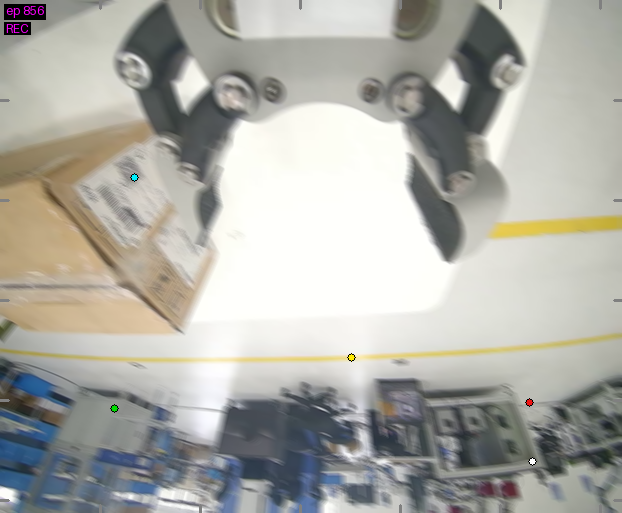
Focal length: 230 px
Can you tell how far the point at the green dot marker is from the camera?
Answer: 3.12 m.
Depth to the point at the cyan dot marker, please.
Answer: 0.25 m.
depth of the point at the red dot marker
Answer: 3.21 m.
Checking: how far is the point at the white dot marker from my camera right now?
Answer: 2.18 m.
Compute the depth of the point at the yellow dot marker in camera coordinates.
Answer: 2.19 m.
